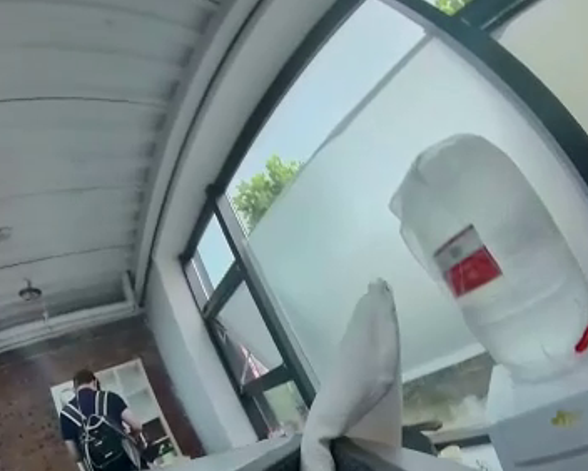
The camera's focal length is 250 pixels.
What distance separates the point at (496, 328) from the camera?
Approximately 0.35 metres.
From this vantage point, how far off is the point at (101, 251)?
Approximately 2.33 metres.
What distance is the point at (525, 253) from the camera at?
Approximately 0.32 metres.
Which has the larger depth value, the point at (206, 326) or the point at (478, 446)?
The point at (206, 326).
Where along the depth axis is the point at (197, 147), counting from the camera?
Approximately 1.75 metres.
